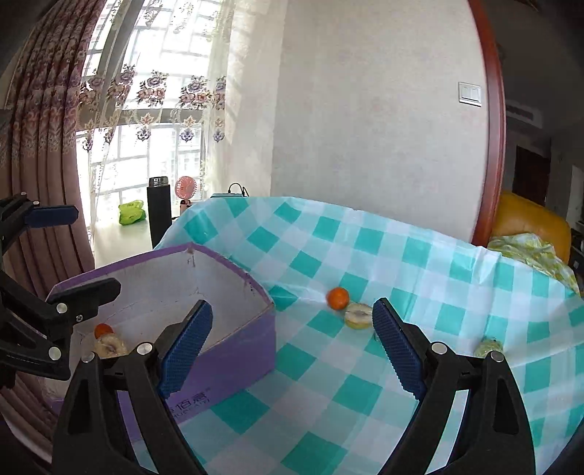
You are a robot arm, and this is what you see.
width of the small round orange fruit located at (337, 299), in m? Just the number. 0.045
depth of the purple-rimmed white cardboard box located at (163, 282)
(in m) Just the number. 0.380
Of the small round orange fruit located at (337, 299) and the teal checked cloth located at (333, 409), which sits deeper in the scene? small round orange fruit
